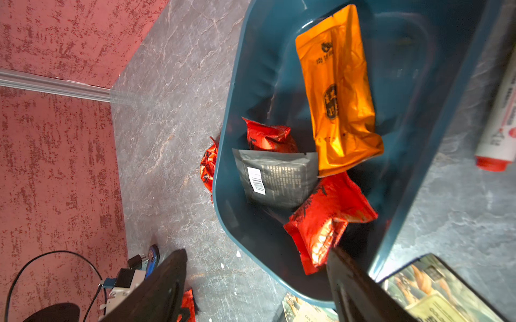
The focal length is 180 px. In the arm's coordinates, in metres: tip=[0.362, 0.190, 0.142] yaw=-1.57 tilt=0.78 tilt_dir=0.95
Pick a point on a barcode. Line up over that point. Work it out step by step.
Barcode: pixel (255, 173)
Going straight down, the gripper lands at: (313, 218)
Offset right in the image ≈ -0.067 m
Offset up in the image ≈ 0.030 m
Image right, in the arm's axes = (cos(yaw), sin(yaw)) = (cos(-1.57), sin(-1.57)) = (0.001, -1.000)
Image up, in the arm's axes = (-sin(yaw), cos(yaw)) = (1.000, 0.001)
Move = offset right × image right + offset up × image up = -0.067 × (0.001, -1.000) + 0.030 × (1.000, 0.001) = (0.030, 0.067) m
New position = tip + move = (0.362, 0.190) + (0.030, 0.067) = (0.392, 0.257) m
Distance to move = √(0.030² + 0.067²) = 0.073 m
Lined up to begin with (within 0.02 m)? 0.073 ≥ 0.02, so no
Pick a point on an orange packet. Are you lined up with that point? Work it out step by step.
Orange packet: pixel (330, 48)
Going straight down, the gripper lands at: (313, 218)
Offset right in the image ≈ 0.007 m
Offset up in the image ≈ 0.136 m
Image right, in the arm's axes = (cos(yaw), sin(yaw)) = (cos(-1.57), sin(-1.57)) = (0.001, -1.000)
Image up, in the arm's axes = (-sin(yaw), cos(yaw)) = (1.000, 0.001)
Move = offset right × image right + offset up × image up = 0.007 × (0.001, -1.000) + 0.136 × (1.000, 0.001) = (0.136, -0.007) m
New position = tip + move = (0.362, 0.190) + (0.136, -0.007) = (0.498, 0.183) m
Distance to move = √(0.136² + (-0.007)²) = 0.136 m
Lined up (within 0.02 m)? 0.136 ≥ 0.02, so no
